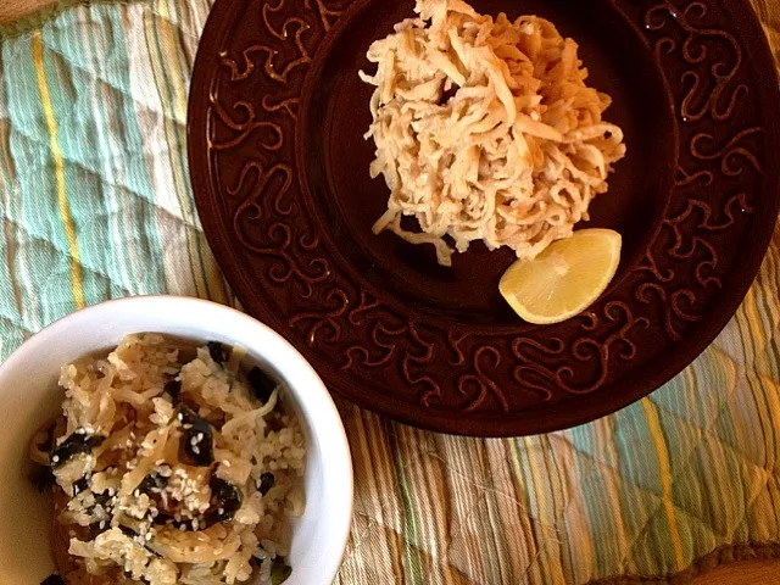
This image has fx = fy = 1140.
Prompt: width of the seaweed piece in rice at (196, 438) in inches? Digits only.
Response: 0.5

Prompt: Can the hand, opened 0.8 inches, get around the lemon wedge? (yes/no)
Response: No.

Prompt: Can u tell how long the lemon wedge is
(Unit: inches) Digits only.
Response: 2.2

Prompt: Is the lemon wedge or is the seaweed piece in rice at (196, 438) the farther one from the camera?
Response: lemon wedge

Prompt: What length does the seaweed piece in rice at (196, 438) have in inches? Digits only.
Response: 1.0

